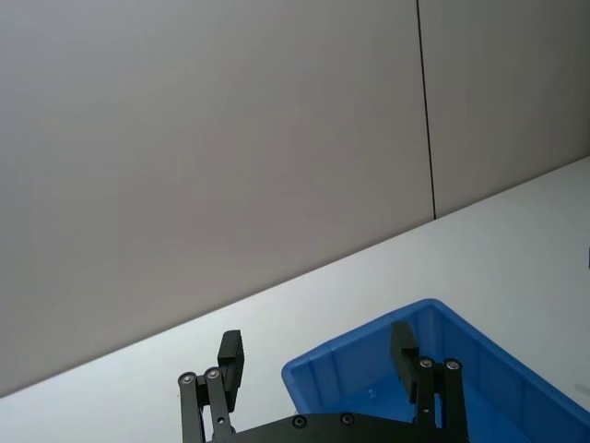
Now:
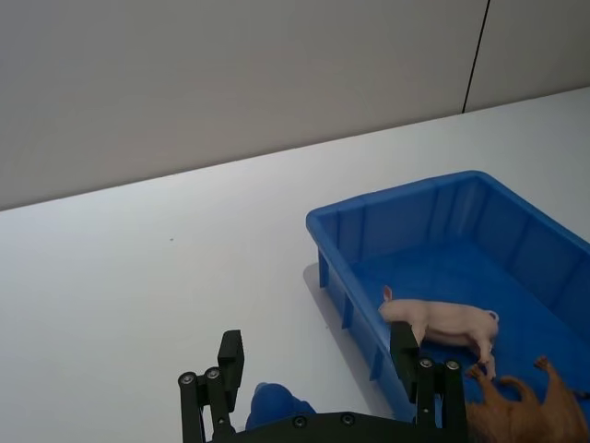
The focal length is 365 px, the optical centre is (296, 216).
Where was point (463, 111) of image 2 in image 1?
[434, 217]
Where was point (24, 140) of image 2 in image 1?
[53, 318]
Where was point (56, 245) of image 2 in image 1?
[78, 414]
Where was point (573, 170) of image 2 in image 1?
[539, 265]
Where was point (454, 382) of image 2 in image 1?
on the gripper
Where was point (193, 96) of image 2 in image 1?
[190, 255]
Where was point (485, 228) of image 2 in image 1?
[450, 349]
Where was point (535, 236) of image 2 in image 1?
[486, 360]
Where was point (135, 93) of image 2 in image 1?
[142, 263]
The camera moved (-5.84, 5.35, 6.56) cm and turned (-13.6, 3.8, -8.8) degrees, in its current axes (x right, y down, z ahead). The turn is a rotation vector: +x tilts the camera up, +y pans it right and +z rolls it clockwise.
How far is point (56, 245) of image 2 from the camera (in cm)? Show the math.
In image 1: (78, 414)
Lens distortion: small
Corrected for the turn = (78, 414) rotated by (13.6, -3.8, 8.8) degrees = (43, 285)
Shift in y = 285 - 245 = 40 px
Pixels from centre = 285 - 216 = 69 px
Depth = (focal length · move down - pixels from centre · move ahead) / shift = (365 · 5.35 - 69 · 6.56) / 40 = (1952.75 - 452.64) / 40 = 1500.11 / 40 = 37.5 cm
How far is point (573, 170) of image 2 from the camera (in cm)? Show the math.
In image 1: (539, 265)
Lens distortion: small
Corrected for the turn = (539, 265) rotated by (13.6, -3.8, 8.8) degrees = (499, 211)
Shift in x = 499 - 573 = -74 px
Pixels from centre = 499 - 296 = 203 px
Depth = (focal length · move right - pixels from centre · move ahead) / shift = (365 · (-5.84) - 203 · 6.56) / (-74) = (-2131.6 - 1331.68) / (-74) = -3463.28 / (-74) = 46.8 cm
